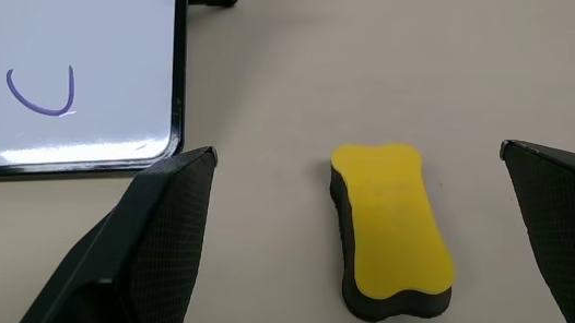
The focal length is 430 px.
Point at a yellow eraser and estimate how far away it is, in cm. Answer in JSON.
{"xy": [398, 263], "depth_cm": 14.9}
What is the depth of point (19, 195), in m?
0.193
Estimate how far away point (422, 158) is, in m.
0.216
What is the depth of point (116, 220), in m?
0.067
